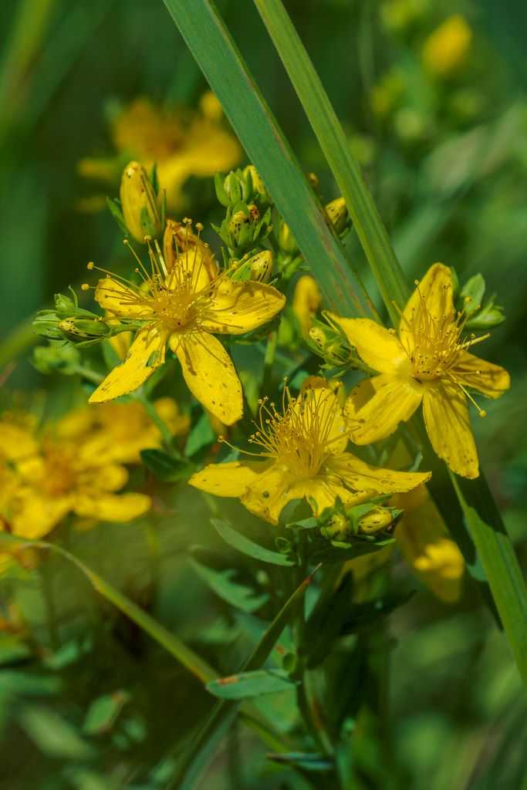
Q: Kindly provide the distance between the small green leaflet at pixel (x=251, y=684) and the yellow flower at pixel (x=302, y=460). (in cm) A rough figure will do.
A: 2 centimetres
Q: Does the yellow flower at pixel (x=302, y=460) sit beyond the 30 centimetres mark from the camera? Yes or no?
A: No
Q: What is the Euclidean distance between the flower center at pixel (x=297, y=430) and pixel (x=318, y=243) in cm? A rough figure will do.
A: 2 centimetres
Q: What's the depth of the flower center at pixel (x=297, y=430) in this frame in cm? A rough figure will do.
A: 14 centimetres
Q: Compute the depth of the small green leaflet at pixel (x=251, y=684) in camera coordinates. (in cm) A rough figure will do.
A: 14 centimetres
Q: How far away from the viewer does the bud cluster at pixel (x=73, y=322) sit in cm? A rough figure will do.
A: 14 centimetres
Q: Tell me the distance from the camera to pixel (x=109, y=491). (in cm) A rough figure will do.
A: 16 centimetres
